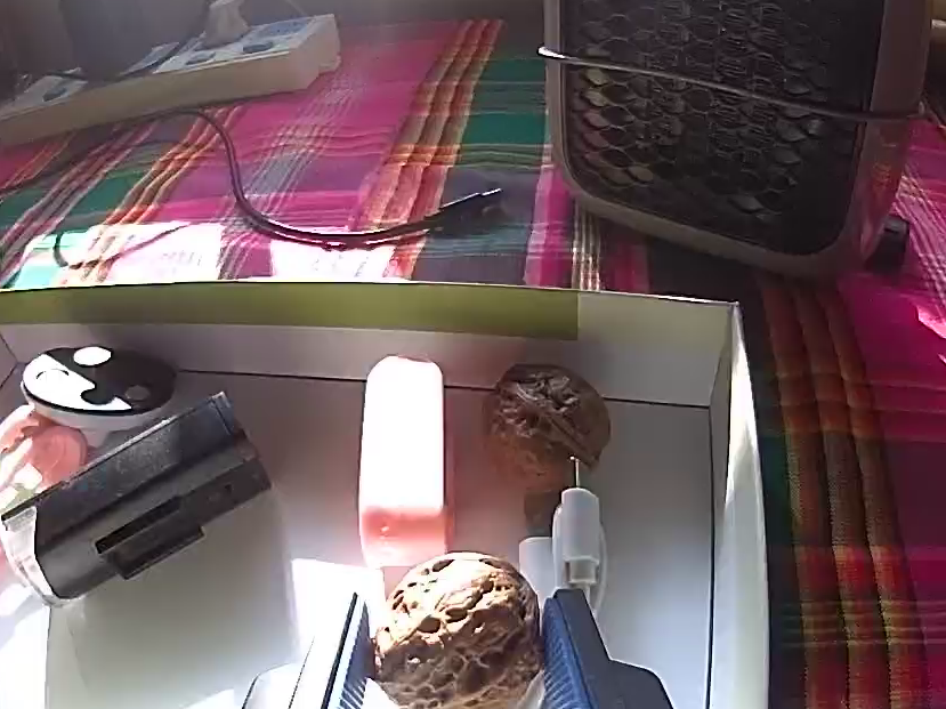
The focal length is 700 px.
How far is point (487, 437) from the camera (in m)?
0.157
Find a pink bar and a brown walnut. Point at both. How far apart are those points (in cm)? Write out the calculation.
Pink bar: at (402, 454), depth ≈ 14.9 cm
Brown walnut: at (455, 660), depth ≈ 10.8 cm
Offset in the image plane ≈ 3.3 cm
Depth offset = 14.9 - 10.8 = 4.1 cm
Distance = √(offset in the image plane² + depth offset²) = √(3.3² + 4.1²) = 5.3 cm
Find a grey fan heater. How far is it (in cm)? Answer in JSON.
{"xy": [740, 56], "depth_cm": 16.0}
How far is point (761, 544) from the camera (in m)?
0.110
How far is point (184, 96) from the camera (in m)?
0.369
